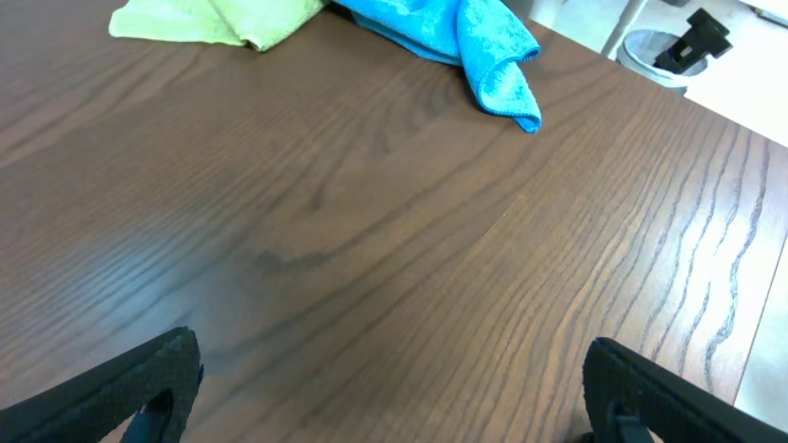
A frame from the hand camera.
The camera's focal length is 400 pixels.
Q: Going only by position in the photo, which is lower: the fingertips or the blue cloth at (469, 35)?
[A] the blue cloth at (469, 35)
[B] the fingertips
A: [B] the fingertips
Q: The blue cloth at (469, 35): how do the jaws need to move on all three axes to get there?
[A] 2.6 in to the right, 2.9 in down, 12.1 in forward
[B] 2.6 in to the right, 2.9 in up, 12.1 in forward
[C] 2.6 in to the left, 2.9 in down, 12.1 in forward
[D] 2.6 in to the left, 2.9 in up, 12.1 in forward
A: [B] 2.6 in to the right, 2.9 in up, 12.1 in forward
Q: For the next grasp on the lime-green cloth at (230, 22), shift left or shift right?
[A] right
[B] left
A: [B] left
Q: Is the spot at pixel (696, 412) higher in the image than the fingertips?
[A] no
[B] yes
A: [A] no
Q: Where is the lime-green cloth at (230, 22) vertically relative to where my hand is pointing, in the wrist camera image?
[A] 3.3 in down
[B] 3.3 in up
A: [B] 3.3 in up
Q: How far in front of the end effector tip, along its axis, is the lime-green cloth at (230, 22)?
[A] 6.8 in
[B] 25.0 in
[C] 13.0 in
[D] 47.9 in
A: [C] 13.0 in
